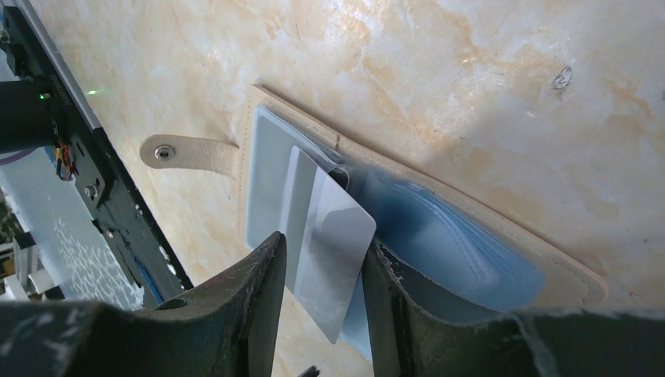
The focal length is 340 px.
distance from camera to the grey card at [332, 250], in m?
The camera is separated from the grey card at [332, 250] by 0.149 m.

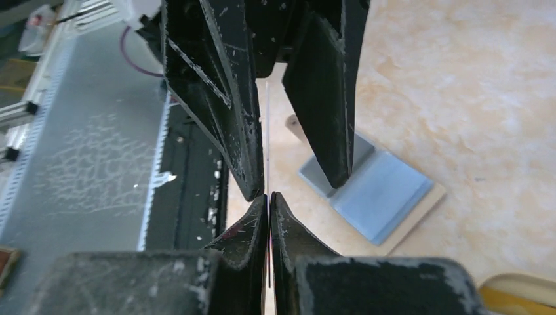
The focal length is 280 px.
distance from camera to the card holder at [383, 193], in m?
The camera is separated from the card holder at [383, 193] by 0.325 m.

